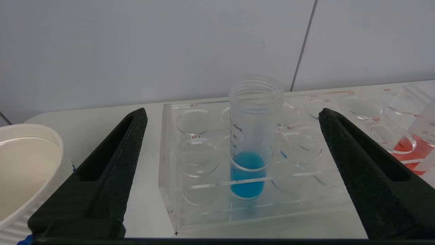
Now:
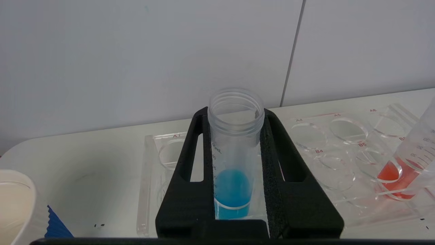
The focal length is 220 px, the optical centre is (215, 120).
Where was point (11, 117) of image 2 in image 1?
[25, 90]
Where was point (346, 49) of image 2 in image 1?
[361, 28]
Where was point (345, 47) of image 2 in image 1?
[360, 25]
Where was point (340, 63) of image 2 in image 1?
[354, 43]
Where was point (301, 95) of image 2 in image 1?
[312, 76]
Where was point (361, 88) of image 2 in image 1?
[373, 70]
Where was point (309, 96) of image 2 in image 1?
[320, 77]
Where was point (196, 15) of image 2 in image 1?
out of view
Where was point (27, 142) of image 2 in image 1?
[40, 116]
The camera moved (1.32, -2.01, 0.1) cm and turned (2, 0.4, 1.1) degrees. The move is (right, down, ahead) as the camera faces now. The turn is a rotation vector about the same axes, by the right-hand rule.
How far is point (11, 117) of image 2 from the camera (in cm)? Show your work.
Same point in image 1: (25, 90)
Lens distortion: small
Without the rotation = (25, 90) rotated by (-2, -0.4, -1.1) degrees = (23, 101)
Disparity in y = 101 - 117 = -16 px
Pixels from centre = 101 - 120 = -19 px
Depth = (focal length × move down - pixels from centre × move ahead) / disparity = (220 × (-2.01) - (-19) × 0.1) / (-16) = (-442.2 - (-1.9)) / (-16) = -440.3 / (-16) = 27.5 cm
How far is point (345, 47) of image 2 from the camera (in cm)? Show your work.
Same point in image 1: (360, 25)
Lens distortion: small
Without the rotation = (360, 25) rotated by (-2, -0.4, -1.1) degrees = (354, 32)
Disparity in y = 32 - 47 = -15 px
Pixels from centre = 32 - 120 = -88 px
Depth = (focal length × move down - pixels from centre × move ahead) / disparity = (220 × (-2.01) - (-88) × 0.1) / (-15) = (-442.2 - (-8.8)) / (-15) = -433.4 / (-15) = 28.9 cm
